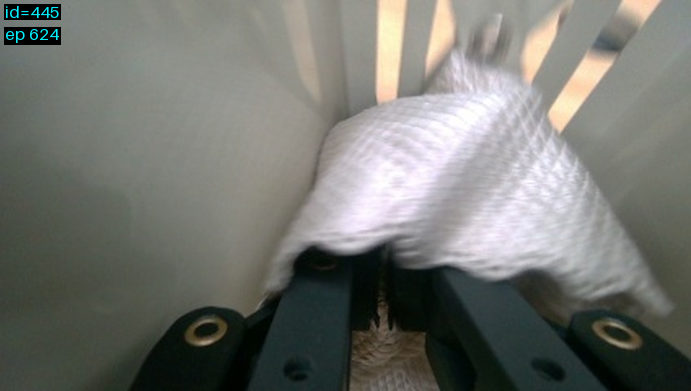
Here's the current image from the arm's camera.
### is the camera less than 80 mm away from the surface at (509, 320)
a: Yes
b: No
a: Yes

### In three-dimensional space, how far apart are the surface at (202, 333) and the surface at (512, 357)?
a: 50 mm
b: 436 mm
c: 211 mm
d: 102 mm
a: 50 mm

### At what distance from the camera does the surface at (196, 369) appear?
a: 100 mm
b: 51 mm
b: 51 mm

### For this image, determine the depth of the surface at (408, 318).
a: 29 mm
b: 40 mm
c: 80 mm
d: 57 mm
c: 80 mm

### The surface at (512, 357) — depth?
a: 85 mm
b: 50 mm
b: 50 mm

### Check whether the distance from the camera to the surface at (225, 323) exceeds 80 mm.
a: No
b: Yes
a: No

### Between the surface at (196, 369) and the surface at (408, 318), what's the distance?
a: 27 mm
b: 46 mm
b: 46 mm

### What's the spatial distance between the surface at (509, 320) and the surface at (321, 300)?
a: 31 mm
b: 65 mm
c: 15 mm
a: 31 mm

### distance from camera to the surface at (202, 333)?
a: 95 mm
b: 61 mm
b: 61 mm

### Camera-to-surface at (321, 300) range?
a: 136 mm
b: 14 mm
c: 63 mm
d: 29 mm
c: 63 mm

